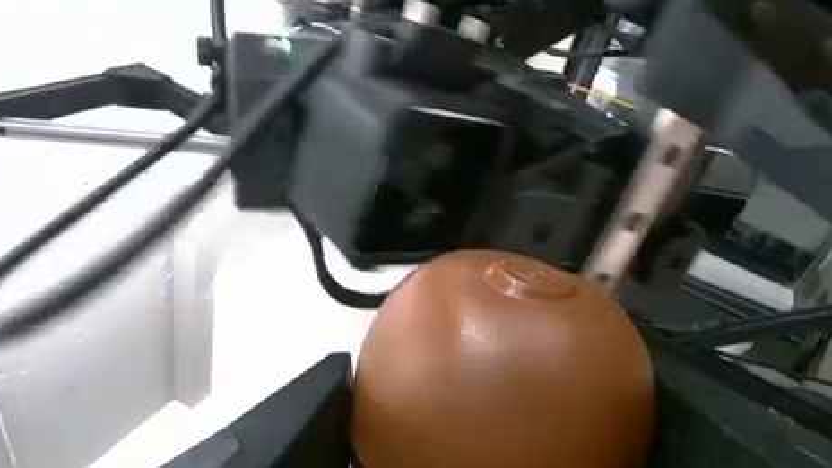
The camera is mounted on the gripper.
Q1. Are the gripper fingertips closer than 6cm to the kiwi at (499, 402)? Return a boolean.
A1. True

